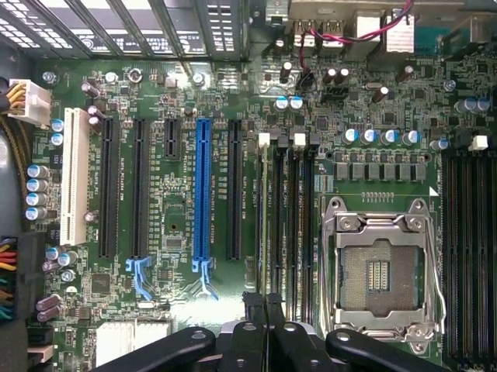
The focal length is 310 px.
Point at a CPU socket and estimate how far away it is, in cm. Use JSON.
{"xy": [382, 294], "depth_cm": 19.8}
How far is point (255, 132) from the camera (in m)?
0.20
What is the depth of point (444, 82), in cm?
20.7
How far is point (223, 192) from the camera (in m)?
0.20
